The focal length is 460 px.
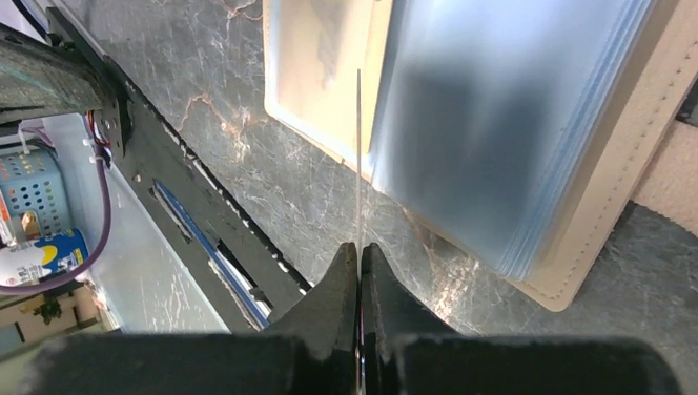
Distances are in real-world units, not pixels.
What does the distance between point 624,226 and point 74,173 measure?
733 mm

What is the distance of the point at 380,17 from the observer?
14.7cm

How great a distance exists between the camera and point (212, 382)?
0.032m

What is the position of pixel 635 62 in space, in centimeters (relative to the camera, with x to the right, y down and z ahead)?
(6.3, -3.0, 9.7)

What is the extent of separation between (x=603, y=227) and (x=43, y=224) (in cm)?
86.4

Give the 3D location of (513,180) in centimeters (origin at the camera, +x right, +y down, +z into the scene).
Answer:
(4.7, -0.5, 12.7)

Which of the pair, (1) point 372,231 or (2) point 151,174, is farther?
(2) point 151,174

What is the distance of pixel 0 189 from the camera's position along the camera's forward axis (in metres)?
0.704

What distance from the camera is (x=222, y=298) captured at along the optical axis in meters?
0.347

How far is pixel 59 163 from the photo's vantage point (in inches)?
29.11

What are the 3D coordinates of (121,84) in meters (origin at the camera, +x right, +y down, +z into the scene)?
(-0.194, -0.096, 0.394)

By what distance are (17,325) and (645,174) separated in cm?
692.0

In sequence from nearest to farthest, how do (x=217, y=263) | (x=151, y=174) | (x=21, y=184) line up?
(x=217, y=263) < (x=151, y=174) < (x=21, y=184)

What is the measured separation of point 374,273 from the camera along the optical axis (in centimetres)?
11.2

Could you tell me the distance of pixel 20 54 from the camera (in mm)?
129

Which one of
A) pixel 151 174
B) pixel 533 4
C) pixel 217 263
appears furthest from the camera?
pixel 151 174

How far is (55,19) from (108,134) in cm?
14.4

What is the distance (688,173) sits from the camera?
3.89 inches

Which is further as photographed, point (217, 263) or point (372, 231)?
point (217, 263)

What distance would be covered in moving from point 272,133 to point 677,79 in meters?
0.176

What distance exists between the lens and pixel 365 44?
0.508 feet

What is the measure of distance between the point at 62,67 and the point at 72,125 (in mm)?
529

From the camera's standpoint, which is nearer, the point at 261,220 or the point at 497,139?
the point at 497,139
